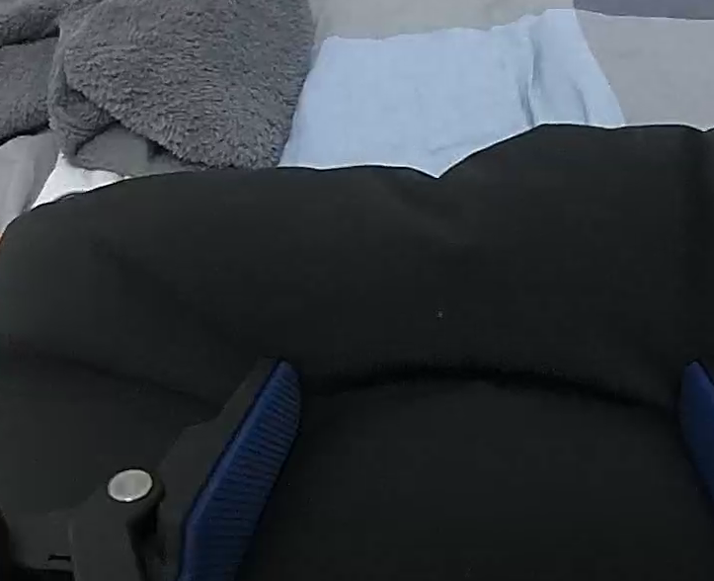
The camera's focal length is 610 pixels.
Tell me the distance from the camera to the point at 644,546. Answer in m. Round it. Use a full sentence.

The range from the camera to the point at 644,546 is 0.08 meters.

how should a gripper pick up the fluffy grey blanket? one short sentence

pinch a raised fold and lift it slowly so it doesn't drag other things along.

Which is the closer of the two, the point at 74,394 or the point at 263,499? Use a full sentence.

Between the point at 74,394 and the point at 263,499, the one more in the foreground is the point at 263,499.

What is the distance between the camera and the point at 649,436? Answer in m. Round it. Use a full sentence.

From the viewpoint of this photo, the point at 649,436 is 0.10 meters away.

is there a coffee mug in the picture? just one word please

no

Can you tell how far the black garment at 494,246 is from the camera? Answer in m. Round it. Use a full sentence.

The black garment at 494,246 has a depth from the camera of 0.12 meters.

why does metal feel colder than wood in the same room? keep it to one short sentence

metal conducts heat away from your skin faster than wood does.

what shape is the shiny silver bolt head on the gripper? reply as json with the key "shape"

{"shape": "round"}

